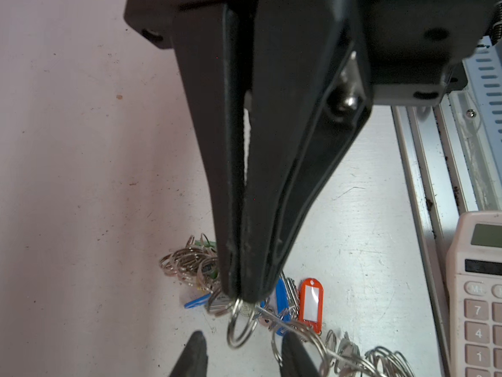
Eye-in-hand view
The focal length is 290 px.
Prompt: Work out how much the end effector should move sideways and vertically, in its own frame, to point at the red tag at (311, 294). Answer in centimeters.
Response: 7 cm to the right and 12 cm down

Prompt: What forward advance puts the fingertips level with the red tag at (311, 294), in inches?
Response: 5 in

